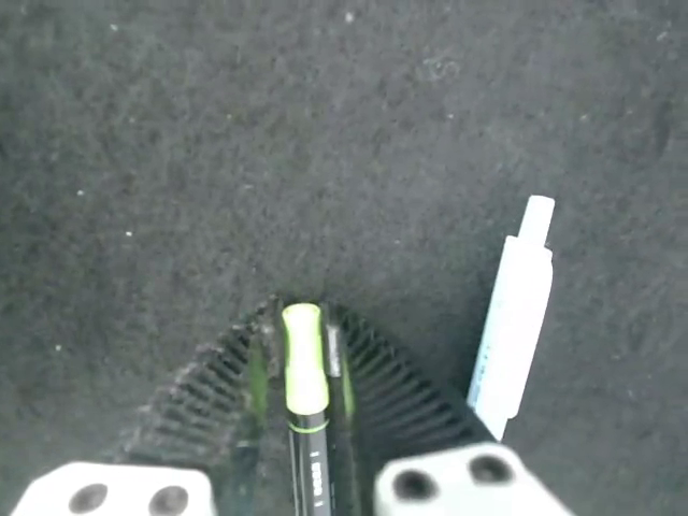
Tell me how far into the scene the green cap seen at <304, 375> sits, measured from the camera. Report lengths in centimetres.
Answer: 12.4
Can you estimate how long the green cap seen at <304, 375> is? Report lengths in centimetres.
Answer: 2.9
